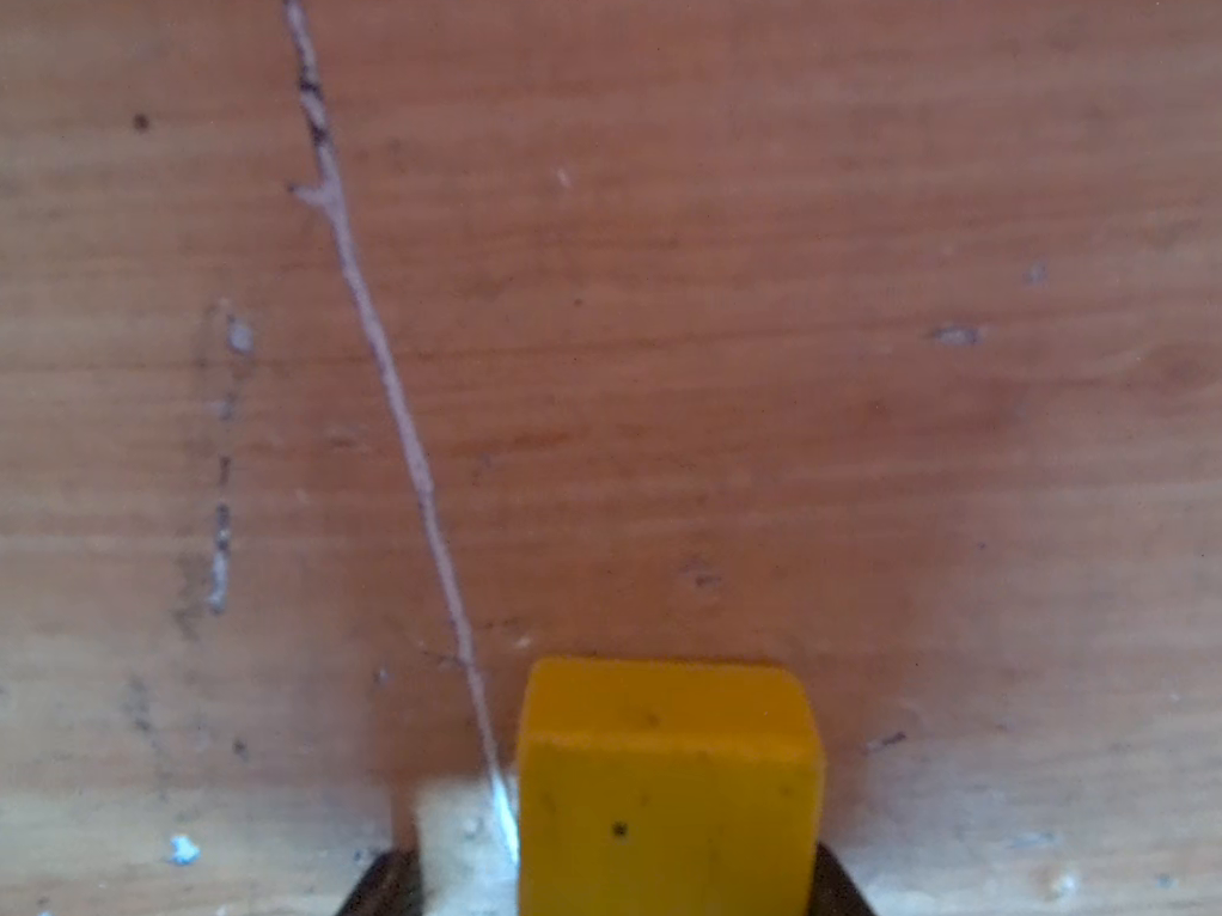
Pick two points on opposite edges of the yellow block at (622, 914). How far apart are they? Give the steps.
Real span ≈ 2.8 cm
Endpoints: (519, 914), (804, 914)
Apparent span = 804 - 519 = 285 px
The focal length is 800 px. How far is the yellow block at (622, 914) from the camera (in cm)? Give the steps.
Depth = focal length · real span / apparent span = 800 · 2.8 / 285 = 7.9 cm
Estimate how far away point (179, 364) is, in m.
0.081
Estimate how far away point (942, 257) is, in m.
0.075
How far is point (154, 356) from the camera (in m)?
0.081
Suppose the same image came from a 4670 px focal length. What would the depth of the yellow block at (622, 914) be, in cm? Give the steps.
Depth = focal length · real span / apparent span = 4670 · 2.8 / 285 = 45.9 cm
